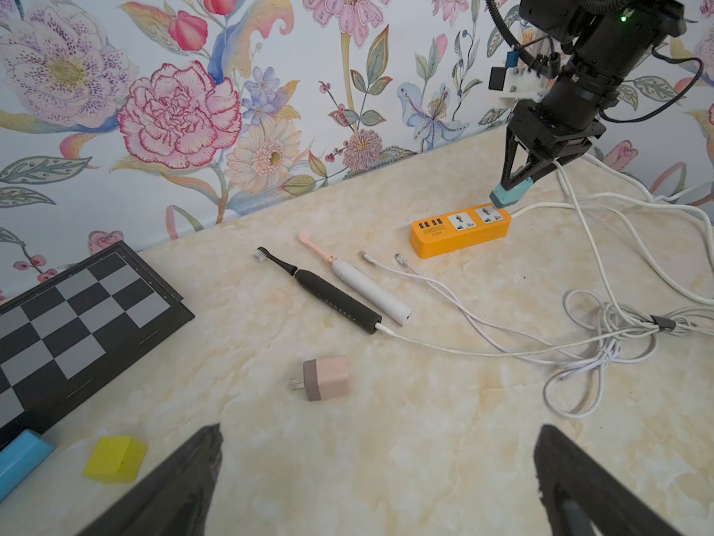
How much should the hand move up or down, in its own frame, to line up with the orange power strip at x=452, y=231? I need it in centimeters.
9.0cm down
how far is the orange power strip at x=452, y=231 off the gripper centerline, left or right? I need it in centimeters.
11.0cm to the right
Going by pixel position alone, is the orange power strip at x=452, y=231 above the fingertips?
Yep
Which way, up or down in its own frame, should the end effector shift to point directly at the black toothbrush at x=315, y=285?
Down
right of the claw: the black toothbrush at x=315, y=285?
Nope
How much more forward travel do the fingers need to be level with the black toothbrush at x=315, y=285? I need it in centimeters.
30.4cm
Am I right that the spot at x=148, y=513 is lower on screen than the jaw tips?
Yep
